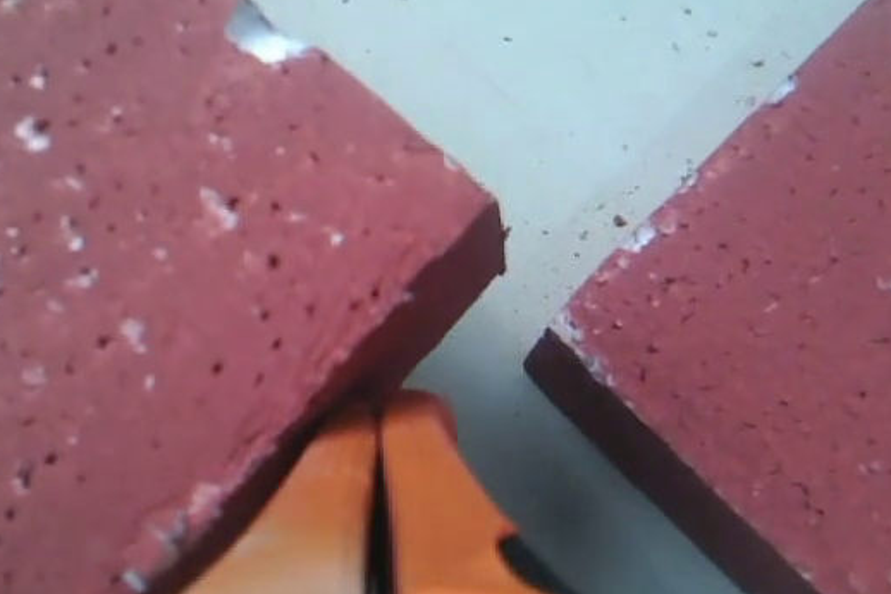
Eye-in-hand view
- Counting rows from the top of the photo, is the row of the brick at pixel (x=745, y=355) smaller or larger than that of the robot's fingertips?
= smaller
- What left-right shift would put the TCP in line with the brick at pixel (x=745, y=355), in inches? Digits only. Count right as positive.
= 2.8
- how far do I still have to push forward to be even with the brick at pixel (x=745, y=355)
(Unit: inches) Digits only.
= 1.8
